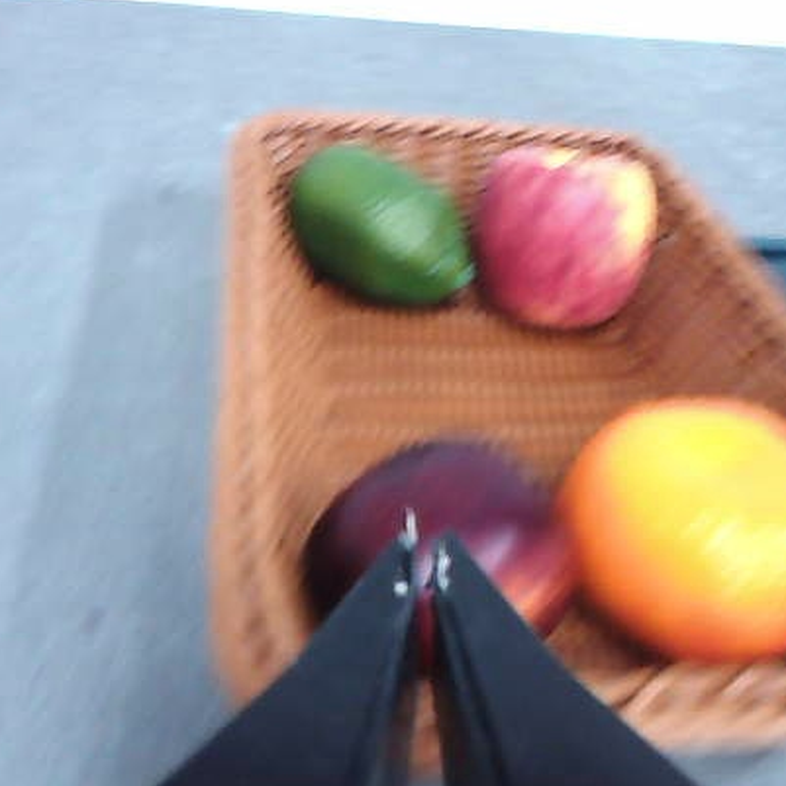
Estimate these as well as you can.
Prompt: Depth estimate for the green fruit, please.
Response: I'd estimate 13.6 inches.

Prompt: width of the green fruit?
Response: Around 2.2 inches across.

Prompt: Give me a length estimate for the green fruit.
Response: Probably 3.3 inches.

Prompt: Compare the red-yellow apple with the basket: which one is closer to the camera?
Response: That's the basket.

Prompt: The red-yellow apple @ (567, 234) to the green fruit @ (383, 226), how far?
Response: Somewhere around 2.8 inches.

